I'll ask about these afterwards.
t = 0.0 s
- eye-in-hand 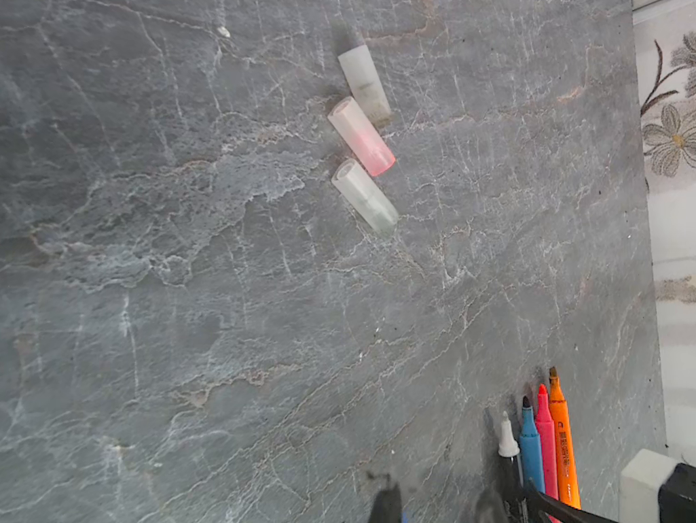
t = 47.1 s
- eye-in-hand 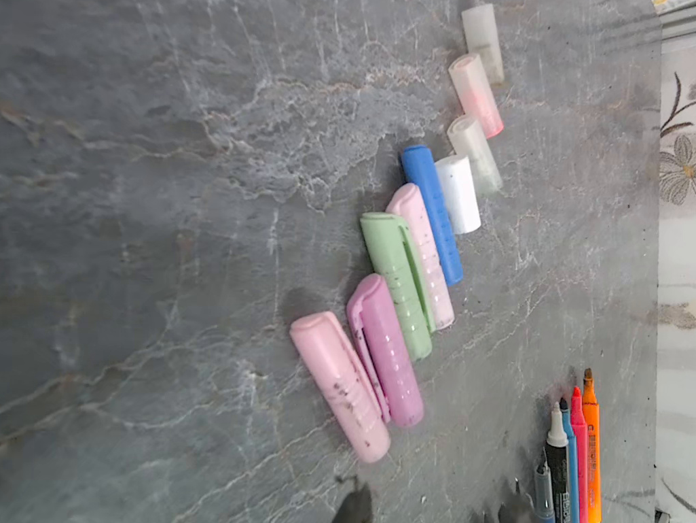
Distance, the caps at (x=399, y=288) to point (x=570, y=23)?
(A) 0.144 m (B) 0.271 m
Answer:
B
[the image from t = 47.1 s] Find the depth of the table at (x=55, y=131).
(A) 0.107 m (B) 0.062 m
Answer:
A
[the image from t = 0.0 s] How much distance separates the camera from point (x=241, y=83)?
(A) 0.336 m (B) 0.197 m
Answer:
B
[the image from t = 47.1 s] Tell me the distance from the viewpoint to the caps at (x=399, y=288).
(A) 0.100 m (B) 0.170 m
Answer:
B
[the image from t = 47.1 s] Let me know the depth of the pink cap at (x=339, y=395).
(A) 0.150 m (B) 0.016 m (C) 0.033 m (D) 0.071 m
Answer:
A
